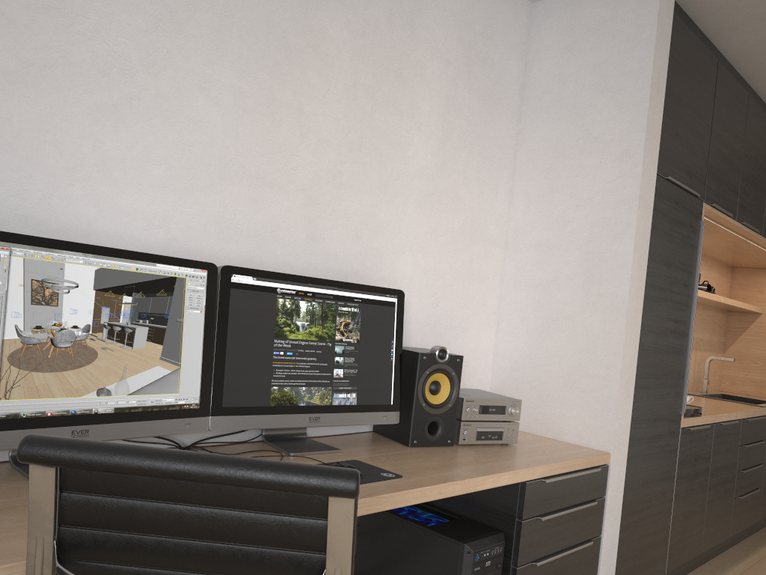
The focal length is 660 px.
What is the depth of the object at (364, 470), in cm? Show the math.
Edges: (325, 463), (401, 477)
True span ≈ 21.6 cm
Span in the image = √((401 - 325)² + (477 - 463)²) = 77 px
Depth = focal length × true span / span in the image = 660 × 21.6 / 77 = 185.1 cm
